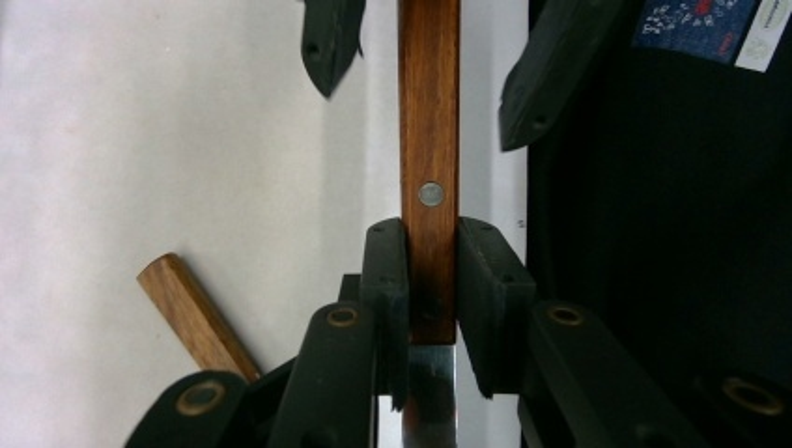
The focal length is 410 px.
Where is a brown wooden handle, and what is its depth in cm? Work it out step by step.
Location: (169, 284)
Edges: (179, 338), (217, 311)
Apparent size = √((217 − 179)² + (338 − 311)²) = 47 px
Physical size ≈ 1.6 cm
Depth = focal length × physical size / apparent size = 410 × 1.6 / 47 = 14.0 cm
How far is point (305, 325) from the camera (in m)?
0.157
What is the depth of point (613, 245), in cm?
17.9
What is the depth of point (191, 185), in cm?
16.2
